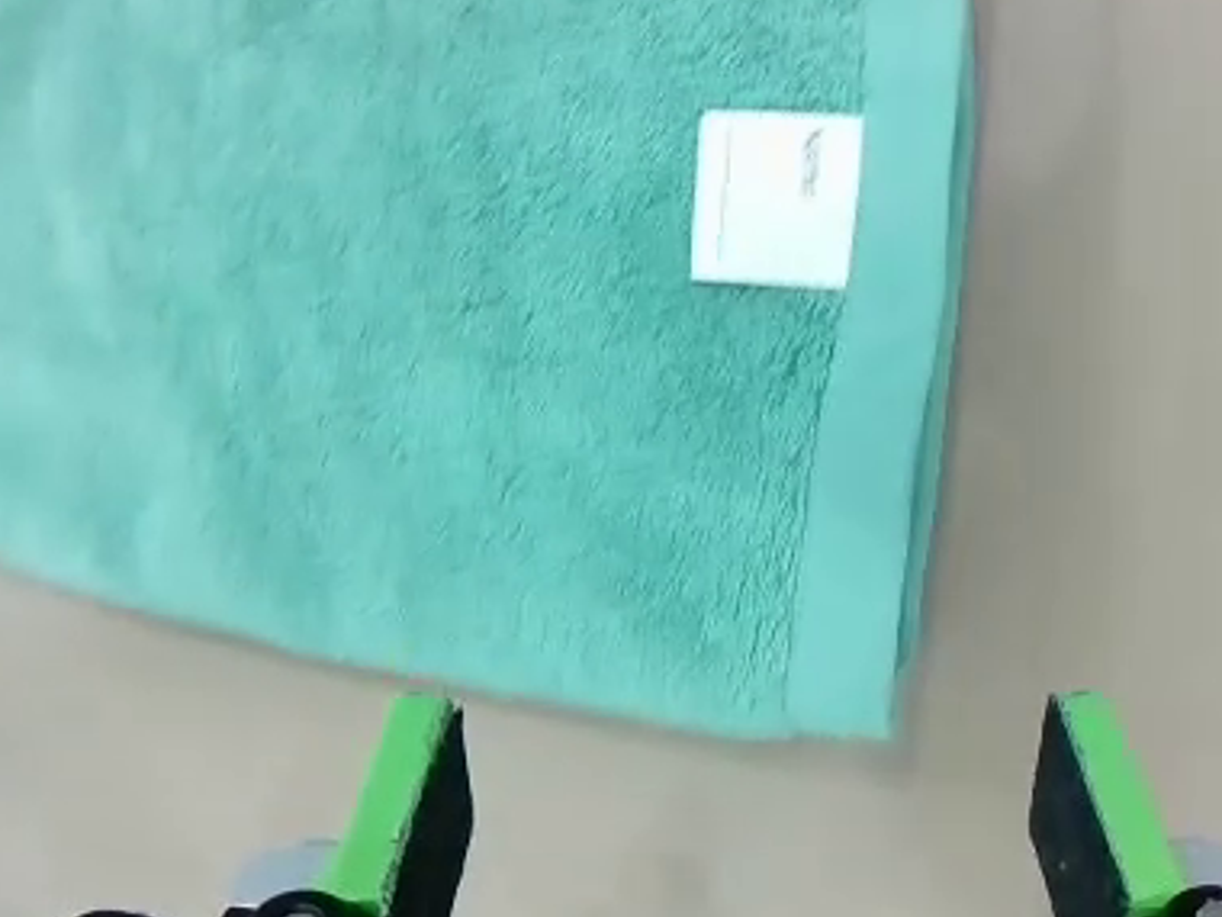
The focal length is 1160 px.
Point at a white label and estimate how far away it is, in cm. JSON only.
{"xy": [783, 204], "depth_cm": 21.7}
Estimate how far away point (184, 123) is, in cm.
24.3
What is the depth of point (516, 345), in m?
0.235
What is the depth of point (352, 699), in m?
0.256
